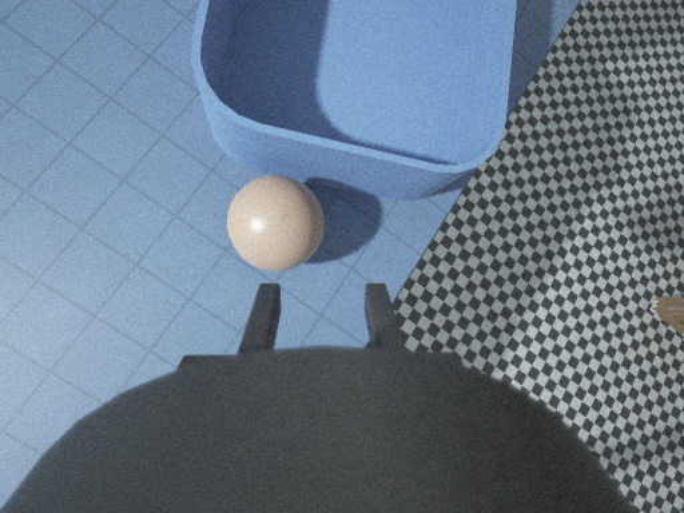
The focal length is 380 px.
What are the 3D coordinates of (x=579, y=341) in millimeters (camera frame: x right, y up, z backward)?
(892, -319, -1428)

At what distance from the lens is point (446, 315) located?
1326 millimetres

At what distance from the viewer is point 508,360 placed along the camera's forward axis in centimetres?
135.8

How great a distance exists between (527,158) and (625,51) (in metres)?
0.724

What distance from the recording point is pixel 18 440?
24.9cm

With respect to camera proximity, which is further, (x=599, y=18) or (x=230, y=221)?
(x=599, y=18)

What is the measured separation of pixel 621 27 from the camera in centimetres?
163.1

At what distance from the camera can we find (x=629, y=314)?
1.488 m

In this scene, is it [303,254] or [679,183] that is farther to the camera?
[679,183]

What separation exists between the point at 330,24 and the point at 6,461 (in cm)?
39.9

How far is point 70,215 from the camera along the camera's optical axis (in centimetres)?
26.9

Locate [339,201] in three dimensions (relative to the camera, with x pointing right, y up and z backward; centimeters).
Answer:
(-0.2, 4.6, -31.2)

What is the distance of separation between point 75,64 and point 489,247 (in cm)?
133.5

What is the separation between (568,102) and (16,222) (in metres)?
1.806

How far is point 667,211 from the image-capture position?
1580mm

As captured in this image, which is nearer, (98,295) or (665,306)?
(98,295)

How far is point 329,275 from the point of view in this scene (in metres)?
0.304
